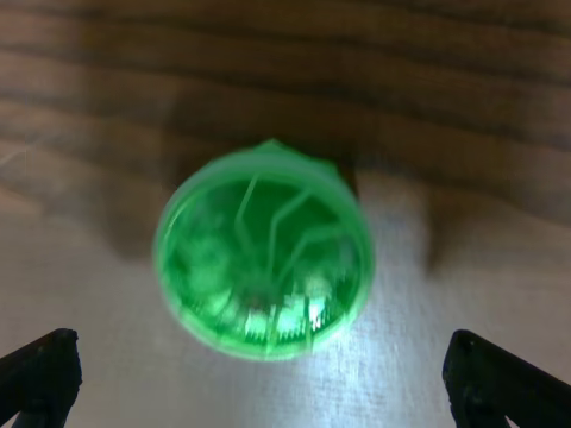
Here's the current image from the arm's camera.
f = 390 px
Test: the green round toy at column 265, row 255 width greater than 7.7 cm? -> no
